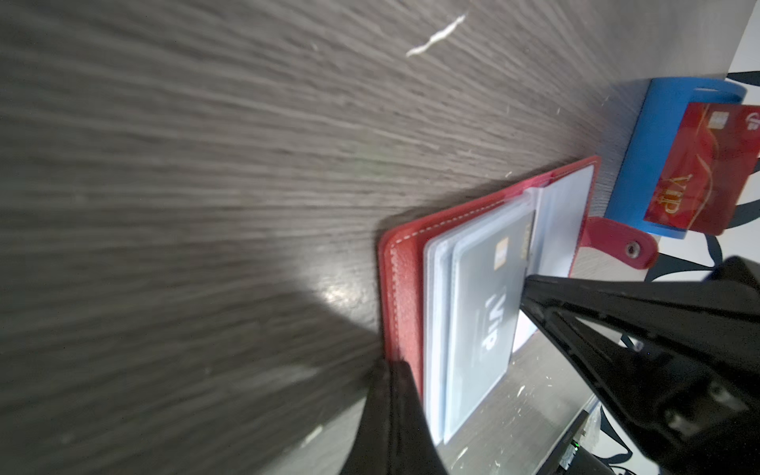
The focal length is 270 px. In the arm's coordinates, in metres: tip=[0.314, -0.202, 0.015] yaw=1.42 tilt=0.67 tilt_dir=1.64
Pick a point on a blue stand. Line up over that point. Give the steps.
Blue stand: at (650, 165)
Spot straight below the gripper: (382, 380)
Gap right in the image: about 0.234 m
Gap up in the image: about 0.058 m
Image right, in the arm's axes = (cos(yaw), sin(yaw)) = (cos(1.42), sin(1.42)) = (0.150, 0.989)
Image up, in the arm's axes = (-sin(yaw), cos(yaw)) = (-0.989, 0.150)
Move = gap right * image right + gap up * image up = 0.234 * (0.150, 0.989) + 0.058 * (-0.989, 0.150) = (-0.022, 0.240) m
New position = tip + move = (0.314, -0.202) + (-0.022, 0.240) = (0.292, 0.038) m
Length of the move = sqrt((-0.022)^2 + 0.240^2) = 0.241 m
Lined up before moving (within 0.02 m)? 0.241 >= 0.02, so no
